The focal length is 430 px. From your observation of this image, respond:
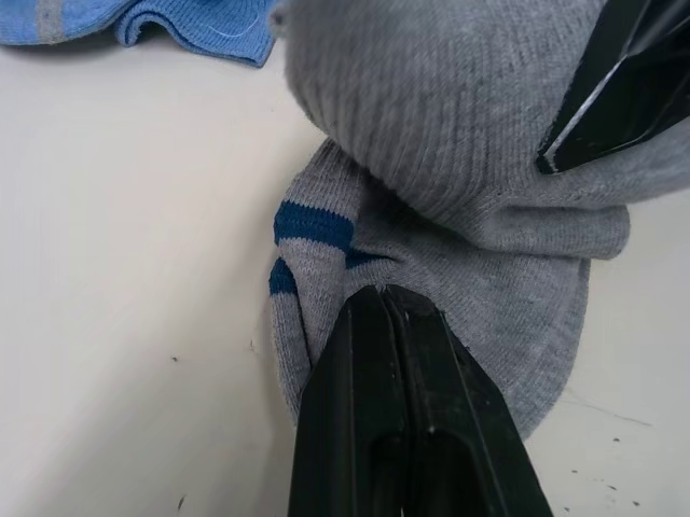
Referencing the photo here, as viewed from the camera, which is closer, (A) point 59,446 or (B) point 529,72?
(B) point 529,72

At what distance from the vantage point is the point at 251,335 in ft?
0.376

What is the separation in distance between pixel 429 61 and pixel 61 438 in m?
0.115

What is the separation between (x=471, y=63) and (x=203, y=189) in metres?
0.106

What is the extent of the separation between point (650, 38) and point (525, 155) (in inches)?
0.98

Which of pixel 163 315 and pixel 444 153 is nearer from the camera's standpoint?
pixel 444 153

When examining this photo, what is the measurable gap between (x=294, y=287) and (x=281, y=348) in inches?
0.53

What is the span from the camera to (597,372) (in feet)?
0.365

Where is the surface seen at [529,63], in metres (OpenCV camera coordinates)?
(0.029, -0.030, 0.065)

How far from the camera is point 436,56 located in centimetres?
6.1

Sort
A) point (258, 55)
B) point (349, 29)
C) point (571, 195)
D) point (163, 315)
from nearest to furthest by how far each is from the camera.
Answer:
point (349, 29)
point (571, 195)
point (163, 315)
point (258, 55)

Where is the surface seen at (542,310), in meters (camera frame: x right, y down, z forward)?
(0.048, 0.013, 0.102)

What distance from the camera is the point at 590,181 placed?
0.262 feet

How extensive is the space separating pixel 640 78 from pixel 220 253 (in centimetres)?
10.9

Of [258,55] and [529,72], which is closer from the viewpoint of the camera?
[529,72]

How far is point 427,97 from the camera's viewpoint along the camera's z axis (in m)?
0.064

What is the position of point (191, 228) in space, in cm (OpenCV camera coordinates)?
(-4.9, -0.9, 13.5)

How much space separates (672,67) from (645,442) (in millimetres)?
86

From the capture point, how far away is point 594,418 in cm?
10.4

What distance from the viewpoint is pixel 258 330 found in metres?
0.116

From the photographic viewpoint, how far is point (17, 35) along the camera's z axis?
0.170 m

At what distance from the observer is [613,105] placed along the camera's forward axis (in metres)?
0.066

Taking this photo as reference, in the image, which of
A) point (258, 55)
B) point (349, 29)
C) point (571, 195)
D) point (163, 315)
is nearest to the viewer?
point (349, 29)
